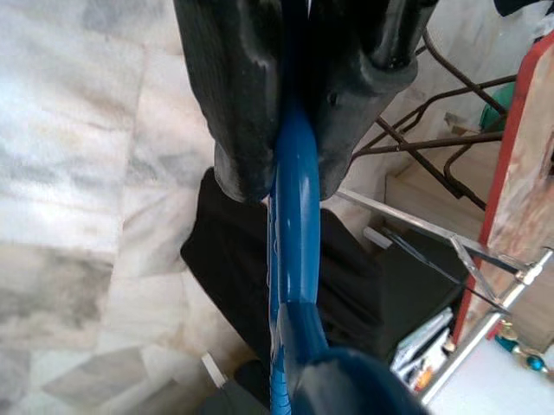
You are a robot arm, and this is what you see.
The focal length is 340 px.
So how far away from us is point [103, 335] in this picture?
It's roughly 99.3 centimeters from the lens.
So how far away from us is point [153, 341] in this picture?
It's roughly 111.5 centimeters from the lens.
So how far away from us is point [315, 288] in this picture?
It's roughly 7.6 centimeters from the lens.
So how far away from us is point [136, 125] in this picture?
It's roughly 81.3 centimeters from the lens.
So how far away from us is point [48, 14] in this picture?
It's roughly 64.5 centimeters from the lens.
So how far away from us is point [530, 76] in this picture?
It's roughly 40.8 centimeters from the lens.
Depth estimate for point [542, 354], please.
It's 116.6 centimeters away.
